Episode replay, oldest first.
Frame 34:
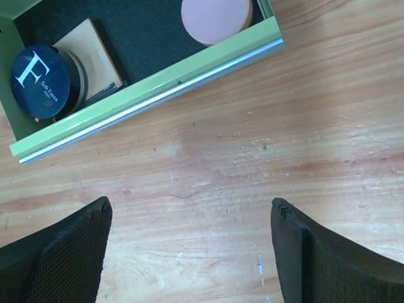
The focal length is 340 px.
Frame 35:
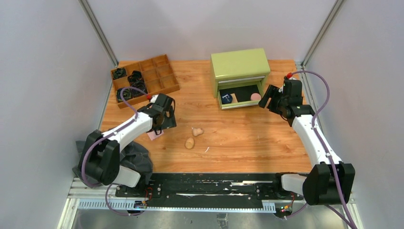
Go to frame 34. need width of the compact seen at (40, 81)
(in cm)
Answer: 6.7
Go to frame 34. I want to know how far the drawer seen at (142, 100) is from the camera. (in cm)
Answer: 25.3
